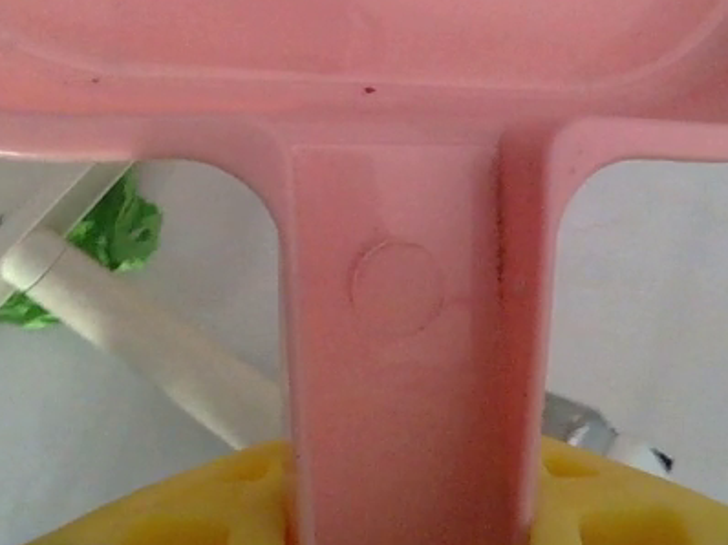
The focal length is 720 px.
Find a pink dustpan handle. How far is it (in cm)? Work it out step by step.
Position in the image: (417, 242)
Edge pixels: (291, 388), (542, 388)
Apparent size = 542 − 291 = 251 px
True size ≈ 2.4 cm
Distance = focal length × true size / apparent size = 720 × 2.4 / 251 = 6.9 cm
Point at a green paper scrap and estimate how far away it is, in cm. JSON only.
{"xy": [121, 225], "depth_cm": 24.9}
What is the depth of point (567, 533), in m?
0.07
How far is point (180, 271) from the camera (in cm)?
26.1
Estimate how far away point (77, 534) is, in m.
0.07
